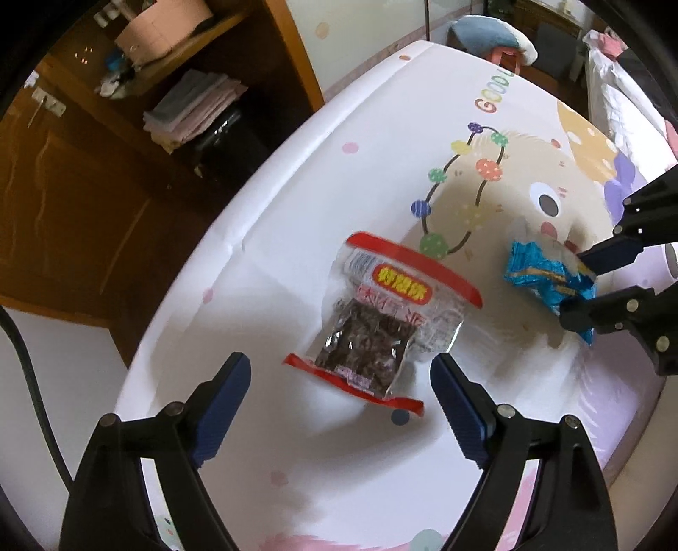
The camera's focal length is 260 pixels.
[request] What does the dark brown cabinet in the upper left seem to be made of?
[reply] It seems to be made of wood.
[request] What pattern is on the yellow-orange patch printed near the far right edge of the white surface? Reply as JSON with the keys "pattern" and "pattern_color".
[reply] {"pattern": "polka dots", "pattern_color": "white"}
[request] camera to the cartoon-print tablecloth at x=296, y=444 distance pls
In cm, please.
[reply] The cartoon-print tablecloth at x=296, y=444 sits about 13.8 centimetres away.
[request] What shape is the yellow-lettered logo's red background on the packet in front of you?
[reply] A rounded oval.
